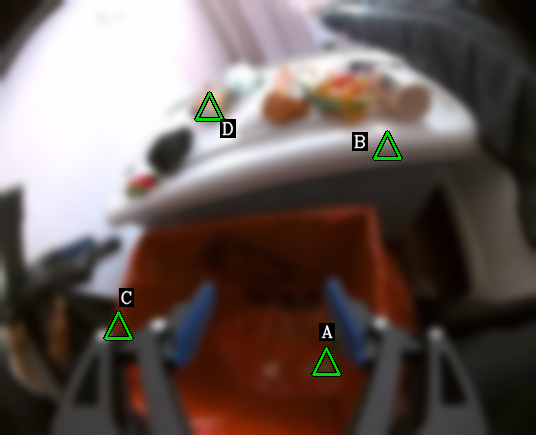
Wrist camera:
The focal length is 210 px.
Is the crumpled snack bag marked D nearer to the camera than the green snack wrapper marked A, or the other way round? crumpled snack bag
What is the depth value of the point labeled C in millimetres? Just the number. 234
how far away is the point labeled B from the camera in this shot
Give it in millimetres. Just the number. 163
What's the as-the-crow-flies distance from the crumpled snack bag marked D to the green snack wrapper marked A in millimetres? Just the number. 549
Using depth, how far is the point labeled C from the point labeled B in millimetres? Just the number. 428
